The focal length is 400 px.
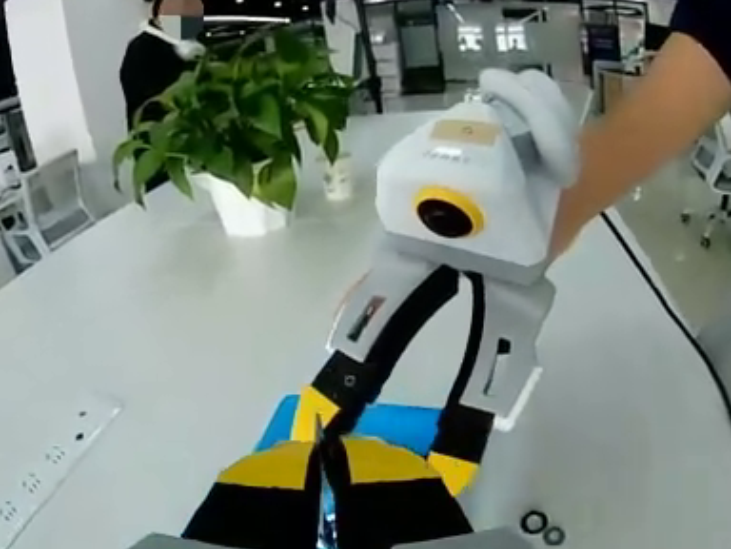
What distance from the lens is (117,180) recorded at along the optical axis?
20.62 inches

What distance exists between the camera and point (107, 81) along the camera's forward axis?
2.36 metres

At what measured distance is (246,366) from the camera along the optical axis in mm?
383

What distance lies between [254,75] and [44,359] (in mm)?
513

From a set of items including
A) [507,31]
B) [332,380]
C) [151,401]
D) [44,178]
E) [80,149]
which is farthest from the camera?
[507,31]

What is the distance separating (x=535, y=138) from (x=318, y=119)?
0.47 metres

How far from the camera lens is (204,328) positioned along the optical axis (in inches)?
17.61

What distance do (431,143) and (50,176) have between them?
8.231 ft

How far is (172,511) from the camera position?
238mm

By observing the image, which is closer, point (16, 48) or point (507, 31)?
point (16, 48)

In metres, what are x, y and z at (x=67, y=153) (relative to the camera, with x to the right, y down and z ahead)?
(-1.727, -0.705, 1.801)

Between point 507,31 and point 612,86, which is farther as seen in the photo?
point 507,31

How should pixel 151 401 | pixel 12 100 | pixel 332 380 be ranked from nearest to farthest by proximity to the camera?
pixel 332 380
pixel 151 401
pixel 12 100

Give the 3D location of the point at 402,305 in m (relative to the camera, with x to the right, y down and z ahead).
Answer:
(0.018, 0.015, 0.191)

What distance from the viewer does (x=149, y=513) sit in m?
0.23

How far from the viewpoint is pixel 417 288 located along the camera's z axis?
19.2 centimetres

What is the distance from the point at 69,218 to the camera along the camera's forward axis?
191.8 cm

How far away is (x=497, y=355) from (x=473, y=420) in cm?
2.9

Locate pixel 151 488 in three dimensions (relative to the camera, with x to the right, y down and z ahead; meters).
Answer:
(-0.166, 0.175, 0.255)

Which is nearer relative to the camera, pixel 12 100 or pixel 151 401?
pixel 151 401

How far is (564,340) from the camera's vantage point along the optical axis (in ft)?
1.17

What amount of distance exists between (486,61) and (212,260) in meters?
5.84

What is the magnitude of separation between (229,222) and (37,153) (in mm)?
3355
